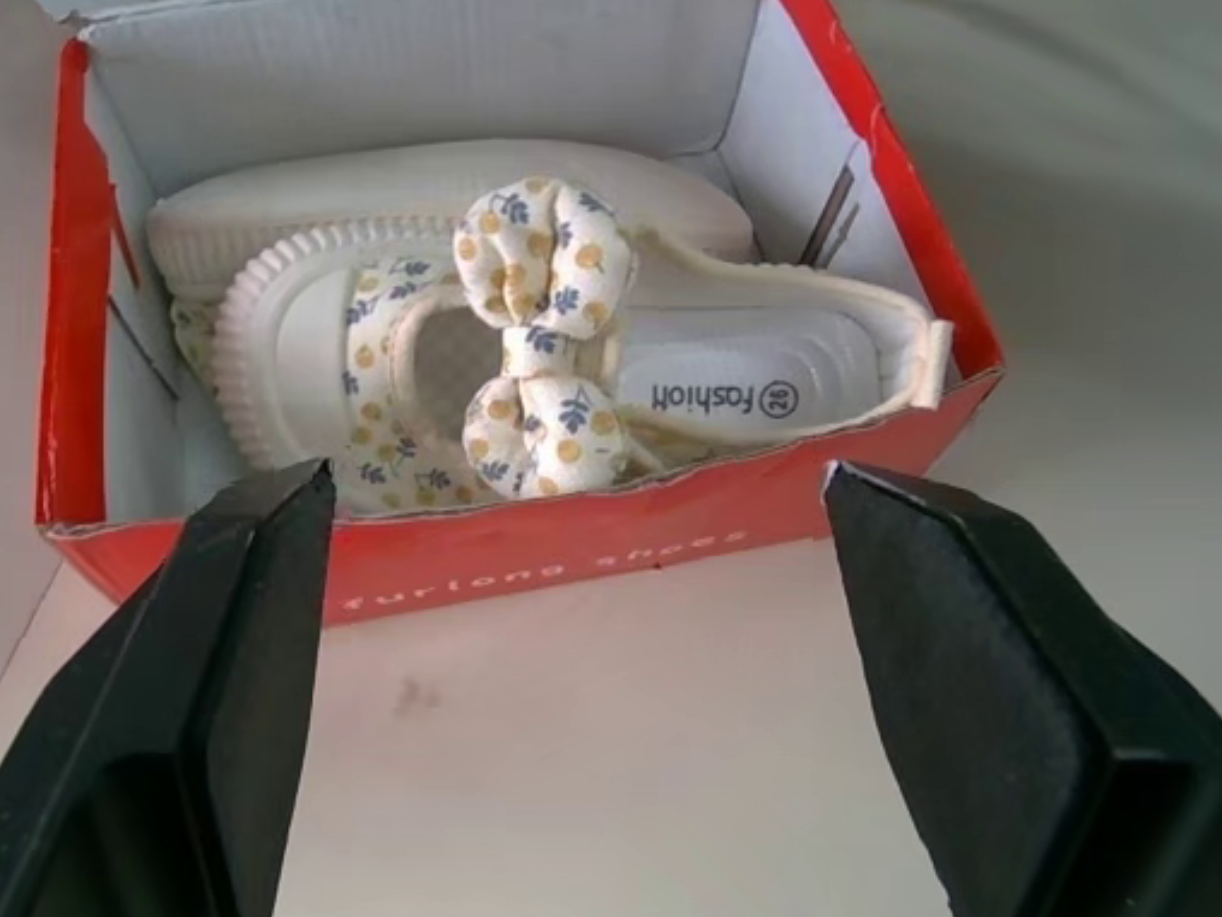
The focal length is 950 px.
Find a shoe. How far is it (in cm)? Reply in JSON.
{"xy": [544, 350], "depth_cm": 18.4}
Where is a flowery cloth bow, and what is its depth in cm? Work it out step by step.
Pixel: (540, 251)
Edge pixels: (544, 179), (544, 494)
Span in the image = 494 - 179 = 315 px
True span ≈ 6.1 cm
Depth = focal length · true span / span in the image = 950 · 6.1 / 315 = 18.4 cm
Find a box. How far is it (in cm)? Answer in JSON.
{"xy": [693, 49], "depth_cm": 26.7}
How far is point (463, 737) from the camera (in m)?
0.222
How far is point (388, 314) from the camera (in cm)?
22.0
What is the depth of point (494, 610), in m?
0.239
